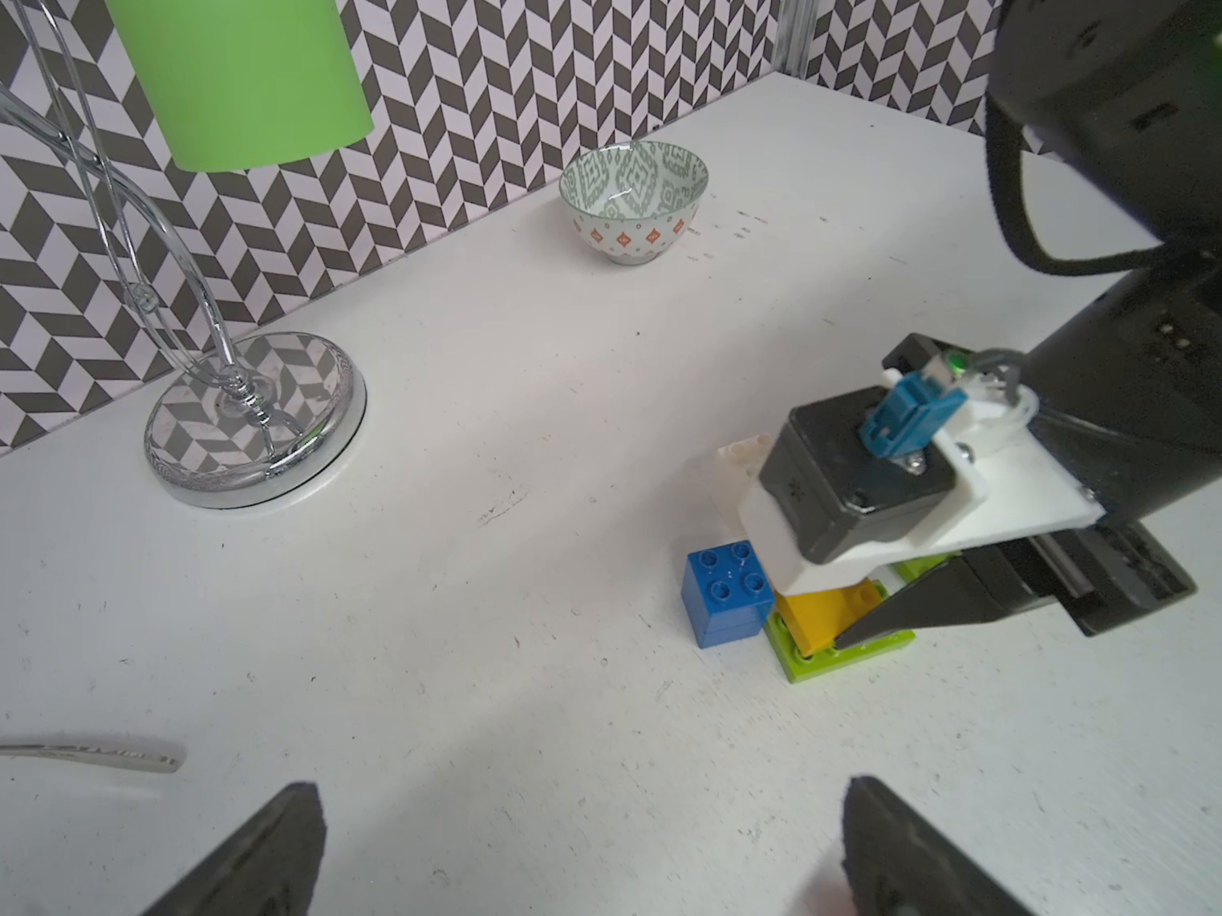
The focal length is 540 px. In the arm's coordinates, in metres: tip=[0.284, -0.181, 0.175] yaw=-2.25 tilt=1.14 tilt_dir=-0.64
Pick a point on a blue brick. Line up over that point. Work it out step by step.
Blue brick: pixel (728, 596)
Spot straight below the gripper: (586, 870)
Offset right in the picture ≈ 0.070 m
Offset up in the picture ≈ 0.093 m
Picture right, in the arm's axes = (cos(yaw), sin(yaw)) = (cos(-2.25), sin(-2.25)) = (-0.628, -0.778)
Picture up, in the arm's axes = (-sin(yaw), cos(yaw)) = (0.778, -0.628)
Move = offset right × picture right + offset up × picture up = 0.070 × (-0.628, -0.778) + 0.093 × (0.778, -0.628) = (0.028, -0.113) m
Target = tip + move = (0.284, -0.181) + (0.028, -0.113) = (0.312, -0.294) m
Length of the move = √(0.028² + (-0.113)²) = 0.116 m
Lined up to begin with (within 0.02 m)? 0.116 ≥ 0.02, so no
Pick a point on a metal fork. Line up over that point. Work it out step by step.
Metal fork: pixel (156, 763)
Spot straight below the gripper: (586, 870)
Offset right in the picture ≈ -0.199 m
Offset up in the picture ≈ 0.041 m
Picture right, in the arm's axes = (cos(yaw), sin(yaw)) = (cos(-2.25), sin(-2.25)) = (-0.628, -0.778)
Picture up, in the arm's axes = (-sin(yaw), cos(yaw)) = (0.778, -0.628)
Move = offset right × picture right + offset up × picture up = -0.199 × (-0.628, -0.778) + 0.041 × (0.778, -0.628) = (0.157, 0.129) m
Target = tip + move = (0.284, -0.181) + (0.157, 0.129) = (0.441, -0.052) m
Length of the move = √(0.157² + 0.129²) = 0.203 m
Lined up to begin with (within 0.02 m)? 0.203 ≥ 0.02, so no
